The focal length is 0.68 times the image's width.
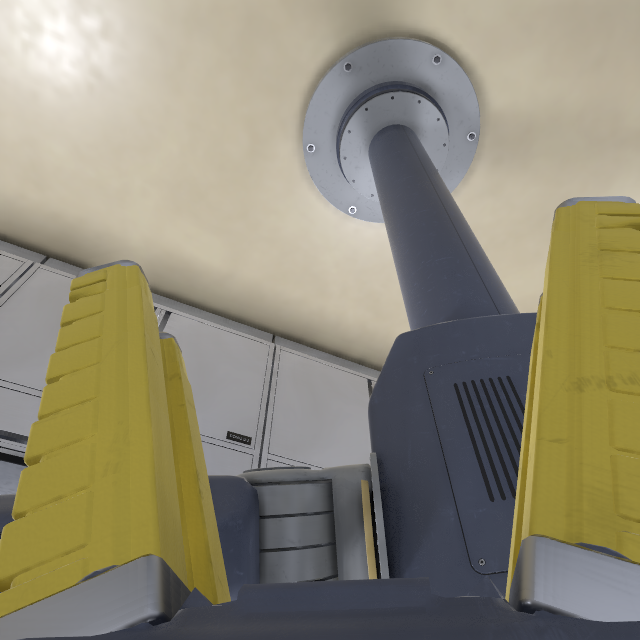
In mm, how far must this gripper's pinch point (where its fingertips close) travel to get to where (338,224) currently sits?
1475

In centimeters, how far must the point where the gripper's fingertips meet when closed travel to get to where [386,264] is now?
156.6

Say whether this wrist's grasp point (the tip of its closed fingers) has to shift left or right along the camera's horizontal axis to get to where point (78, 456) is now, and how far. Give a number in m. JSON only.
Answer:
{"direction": "left", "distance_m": 0.050}

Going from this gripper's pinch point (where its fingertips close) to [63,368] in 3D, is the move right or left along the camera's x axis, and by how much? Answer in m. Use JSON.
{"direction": "left", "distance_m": 0.065}

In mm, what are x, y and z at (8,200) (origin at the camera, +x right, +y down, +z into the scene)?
(-1078, -414, 1538)

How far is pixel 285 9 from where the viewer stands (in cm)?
119.9

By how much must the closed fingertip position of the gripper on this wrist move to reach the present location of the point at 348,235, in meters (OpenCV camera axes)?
(0.095, -0.295, 1.462)

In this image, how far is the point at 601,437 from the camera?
6.5 centimetres

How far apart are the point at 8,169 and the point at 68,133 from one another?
0.27 meters

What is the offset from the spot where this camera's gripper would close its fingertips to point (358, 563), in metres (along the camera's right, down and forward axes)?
(0.022, 0.199, 0.198)

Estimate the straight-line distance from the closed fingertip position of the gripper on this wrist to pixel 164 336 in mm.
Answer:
65

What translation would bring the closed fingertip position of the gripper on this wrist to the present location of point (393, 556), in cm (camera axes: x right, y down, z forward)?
(4.7, 18.6, 18.4)

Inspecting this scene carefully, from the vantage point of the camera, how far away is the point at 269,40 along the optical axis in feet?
4.08

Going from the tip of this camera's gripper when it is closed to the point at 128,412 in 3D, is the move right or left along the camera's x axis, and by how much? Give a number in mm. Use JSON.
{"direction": "left", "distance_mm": 45}

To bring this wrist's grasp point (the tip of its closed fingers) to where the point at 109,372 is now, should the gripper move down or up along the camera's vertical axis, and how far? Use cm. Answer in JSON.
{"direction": "down", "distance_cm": 2.2}

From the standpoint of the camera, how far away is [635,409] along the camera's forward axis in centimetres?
6.7

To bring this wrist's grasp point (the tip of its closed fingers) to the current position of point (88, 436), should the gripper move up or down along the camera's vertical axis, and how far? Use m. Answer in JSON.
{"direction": "down", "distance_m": 0.032}

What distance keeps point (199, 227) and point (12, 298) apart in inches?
24.83

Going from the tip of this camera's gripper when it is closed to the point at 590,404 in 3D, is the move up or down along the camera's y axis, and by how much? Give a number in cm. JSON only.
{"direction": "down", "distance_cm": 2.4}

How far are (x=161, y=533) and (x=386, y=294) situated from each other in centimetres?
172.6
